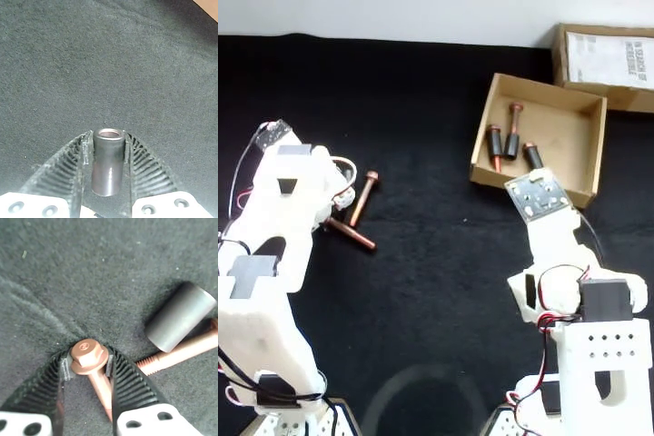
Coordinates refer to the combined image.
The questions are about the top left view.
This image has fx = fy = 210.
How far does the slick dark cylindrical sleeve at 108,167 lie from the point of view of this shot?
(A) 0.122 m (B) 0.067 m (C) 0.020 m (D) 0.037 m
(A) 0.122 m
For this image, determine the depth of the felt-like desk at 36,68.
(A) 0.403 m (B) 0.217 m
(B) 0.217 m
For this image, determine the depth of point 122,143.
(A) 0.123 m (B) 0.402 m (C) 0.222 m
(A) 0.123 m
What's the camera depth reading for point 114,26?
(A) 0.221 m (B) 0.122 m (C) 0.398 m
(A) 0.221 m
